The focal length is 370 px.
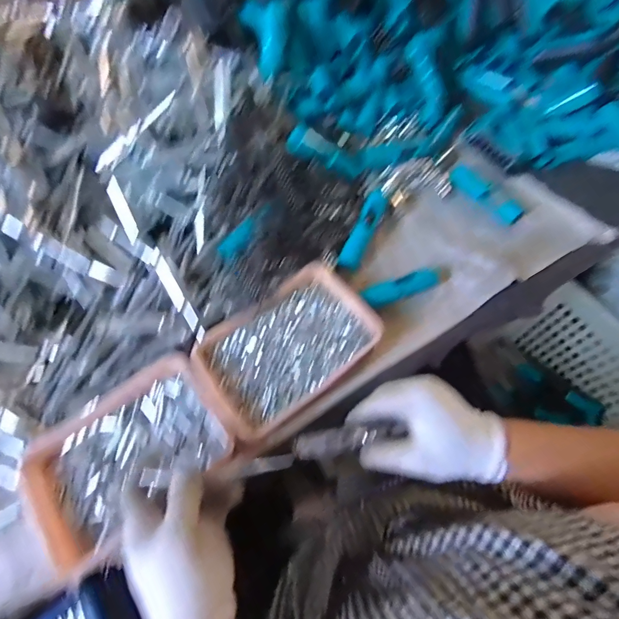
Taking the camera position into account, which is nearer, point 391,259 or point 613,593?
point 613,593

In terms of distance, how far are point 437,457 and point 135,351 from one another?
1.198ft

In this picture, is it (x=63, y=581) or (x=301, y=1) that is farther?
(x=301, y=1)

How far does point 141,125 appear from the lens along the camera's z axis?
47.2 cm

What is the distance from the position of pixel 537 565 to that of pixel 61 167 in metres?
0.621

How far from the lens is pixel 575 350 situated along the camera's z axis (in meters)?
0.887

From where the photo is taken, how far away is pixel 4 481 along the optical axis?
402 millimetres

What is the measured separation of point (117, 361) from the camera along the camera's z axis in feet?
1.515

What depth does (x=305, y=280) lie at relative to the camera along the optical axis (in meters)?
0.496

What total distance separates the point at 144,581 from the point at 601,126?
2.706ft

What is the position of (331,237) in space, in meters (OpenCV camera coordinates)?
(0.032, -0.103, 0.532)

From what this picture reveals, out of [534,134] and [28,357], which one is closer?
[28,357]

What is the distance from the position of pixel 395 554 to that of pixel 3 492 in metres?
0.412

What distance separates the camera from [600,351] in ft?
2.751

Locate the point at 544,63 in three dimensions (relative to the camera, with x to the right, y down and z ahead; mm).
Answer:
(412, -431, 654)

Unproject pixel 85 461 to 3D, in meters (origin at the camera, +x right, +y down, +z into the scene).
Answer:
(-0.243, 0.165, 0.406)

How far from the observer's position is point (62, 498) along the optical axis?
15.26 inches

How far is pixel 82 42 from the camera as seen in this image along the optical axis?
49.1cm

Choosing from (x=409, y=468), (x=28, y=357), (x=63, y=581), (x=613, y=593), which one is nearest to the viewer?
(x=613, y=593)

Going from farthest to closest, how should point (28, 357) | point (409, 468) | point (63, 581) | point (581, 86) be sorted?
point (581, 86) > point (28, 357) > point (63, 581) > point (409, 468)

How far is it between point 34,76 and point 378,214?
1.580 ft

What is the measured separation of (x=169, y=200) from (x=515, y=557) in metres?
0.510

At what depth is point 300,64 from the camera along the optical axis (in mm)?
564
